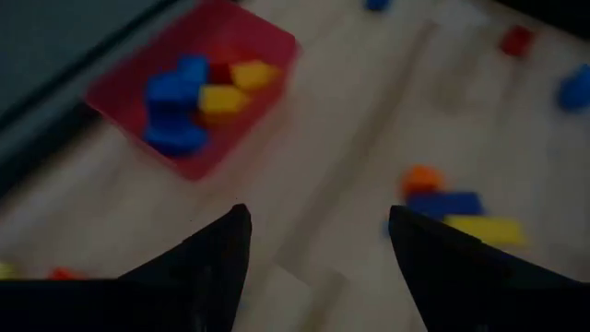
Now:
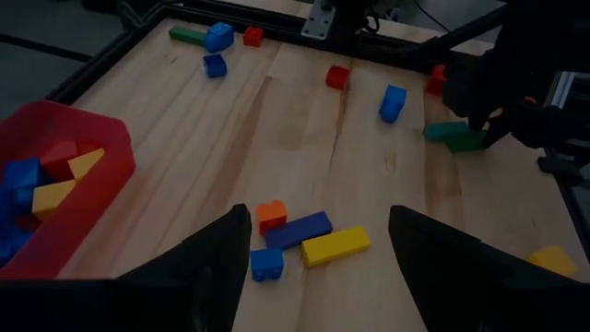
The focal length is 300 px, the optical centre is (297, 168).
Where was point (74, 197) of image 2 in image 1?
[245, 105]
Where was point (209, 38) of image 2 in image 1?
out of view
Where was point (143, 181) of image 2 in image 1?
[291, 105]
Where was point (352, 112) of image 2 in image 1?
[525, 88]
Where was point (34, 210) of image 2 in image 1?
[201, 107]
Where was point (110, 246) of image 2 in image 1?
[256, 161]
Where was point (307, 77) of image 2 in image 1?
[478, 33]
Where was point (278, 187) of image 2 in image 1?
[427, 151]
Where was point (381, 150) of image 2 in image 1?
[552, 142]
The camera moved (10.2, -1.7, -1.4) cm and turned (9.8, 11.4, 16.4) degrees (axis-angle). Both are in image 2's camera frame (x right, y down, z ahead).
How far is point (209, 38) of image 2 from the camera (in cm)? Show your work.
Match in image 1: out of view, so can't triangulate
Depth ≈ 52.8 cm
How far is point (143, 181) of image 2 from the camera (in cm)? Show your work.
Match in image 1: (291, 105)
Lens distortion: small
Without the rotation = (291, 105) rotated by (-9.8, -11.4, -16.4) degrees = (221, 169)
Disparity in x = 221 - 143 = 78 px
Pixels from centre = 221 - 297 = -76 px
Depth = (focal length · move right - pixels from centre · move ahead) / disparity = (300 · 10.2 - (-76) · (-1.4)) / 78 = (3060 - 106.4) / 78 = 2953.6 / 78 = 37.9 cm
